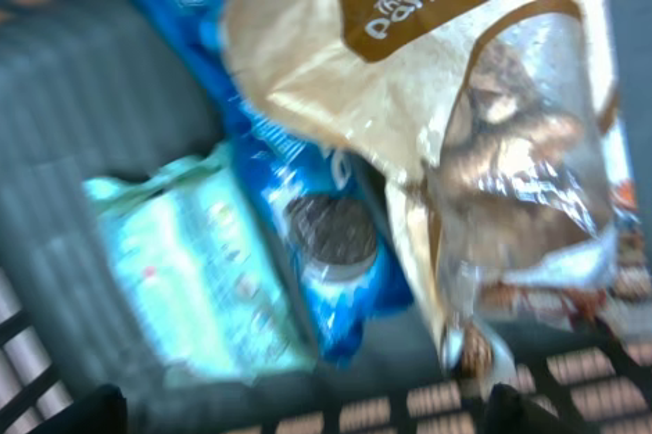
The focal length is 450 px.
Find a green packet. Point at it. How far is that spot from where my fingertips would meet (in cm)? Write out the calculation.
Where the fingertips would meet: pixel (294, 411), depth: about 9.5 cm
Green packet: pixel (189, 258), depth: about 21.9 cm
Ahead = object depth - fingertip depth = 21.9 - 9.5 = 12.4 cm
Right of the fingertips: about -5.2 cm
Down from the fingertips: about -3.1 cm
Distance = sqrt(ahead^2 + right^2 + down^2) = sqrt(12.4^2 + (-5.2)^2 + (-3.1)^2) = 13.8 cm
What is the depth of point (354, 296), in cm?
20.5
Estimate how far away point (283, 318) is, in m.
0.228
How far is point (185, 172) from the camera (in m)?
0.214
